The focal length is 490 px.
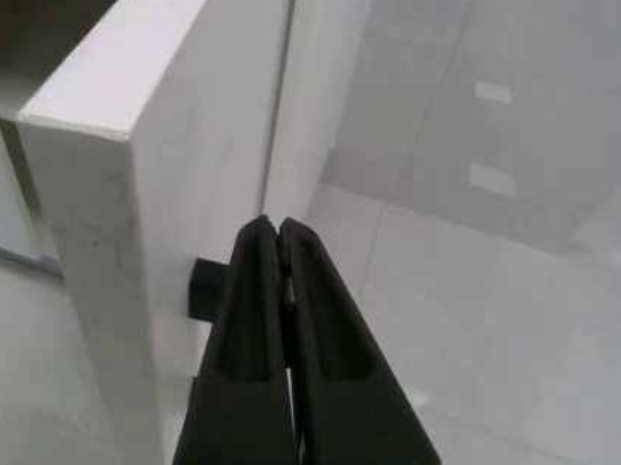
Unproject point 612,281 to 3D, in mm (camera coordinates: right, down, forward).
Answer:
(621, 105, 1107)

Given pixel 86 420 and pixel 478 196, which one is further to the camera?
pixel 478 196

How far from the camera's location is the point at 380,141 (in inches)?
44.99

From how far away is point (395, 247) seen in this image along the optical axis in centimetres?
108.0

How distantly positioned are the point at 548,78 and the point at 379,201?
1.335ft

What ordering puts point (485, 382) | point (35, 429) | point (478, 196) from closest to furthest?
point (35, 429)
point (485, 382)
point (478, 196)

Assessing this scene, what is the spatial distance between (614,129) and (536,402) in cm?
54.0

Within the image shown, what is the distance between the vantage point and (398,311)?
3.185ft

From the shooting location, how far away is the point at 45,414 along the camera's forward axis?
719mm

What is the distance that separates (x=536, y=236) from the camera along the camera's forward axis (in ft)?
3.867

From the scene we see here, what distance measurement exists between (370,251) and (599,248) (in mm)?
514

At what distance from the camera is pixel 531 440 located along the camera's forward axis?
33.26 inches

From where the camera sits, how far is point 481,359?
0.929m

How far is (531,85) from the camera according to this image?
1000 mm

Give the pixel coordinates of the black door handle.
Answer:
(208,283)

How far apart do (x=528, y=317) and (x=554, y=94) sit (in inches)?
16.88

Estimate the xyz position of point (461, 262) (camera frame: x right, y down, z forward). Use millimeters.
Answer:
(313, 66, 1082)

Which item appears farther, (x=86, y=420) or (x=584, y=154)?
(x=584, y=154)
